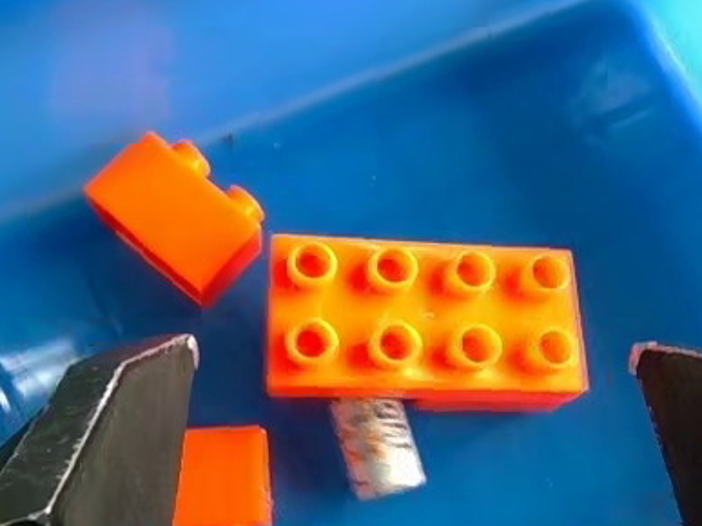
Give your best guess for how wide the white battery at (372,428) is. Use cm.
Looks like 1.3 cm.
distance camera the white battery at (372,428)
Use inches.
The depth is 5.4 in.
